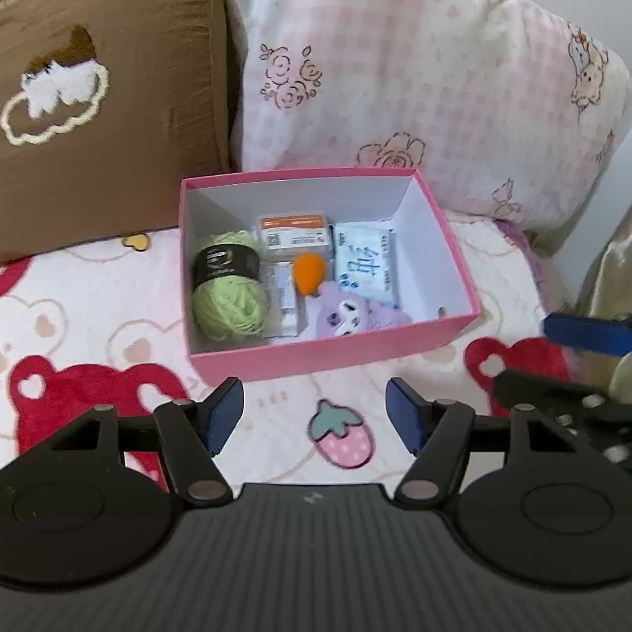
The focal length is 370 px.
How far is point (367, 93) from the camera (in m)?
0.350
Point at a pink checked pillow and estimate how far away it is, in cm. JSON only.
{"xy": [429, 97], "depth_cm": 36.2}
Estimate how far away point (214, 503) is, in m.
0.060
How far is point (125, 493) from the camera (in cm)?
5.7
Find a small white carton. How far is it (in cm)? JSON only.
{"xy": [284, 296], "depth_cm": 42.9}
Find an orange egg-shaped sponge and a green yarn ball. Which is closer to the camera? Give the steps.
Orange egg-shaped sponge: pixel (307, 272), depth ≈ 43.0 cm
Green yarn ball: pixel (227, 302), depth ≈ 35.2 cm
Compare the depths: 35.2 < 43.0
Answer: green yarn ball
